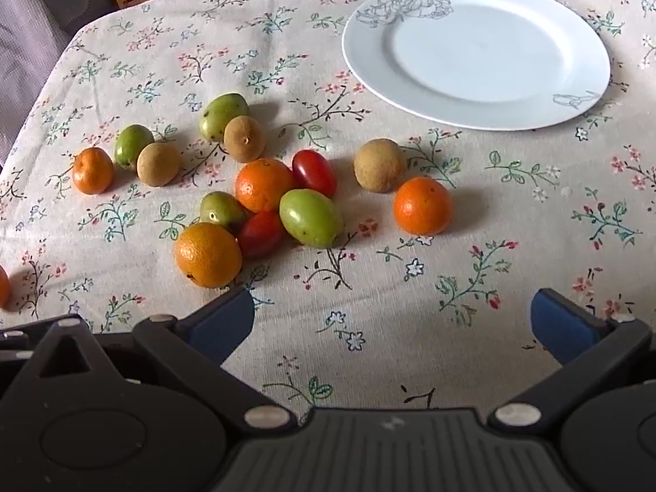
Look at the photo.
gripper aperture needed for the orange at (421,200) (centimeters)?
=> I'd put it at 2.9 cm.
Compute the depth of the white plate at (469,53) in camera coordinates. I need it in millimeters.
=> About 311 mm from the camera.
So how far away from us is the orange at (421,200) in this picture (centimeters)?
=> Close to 20.9 cm.
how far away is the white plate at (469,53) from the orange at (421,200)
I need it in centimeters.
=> Just about 15.7 cm.
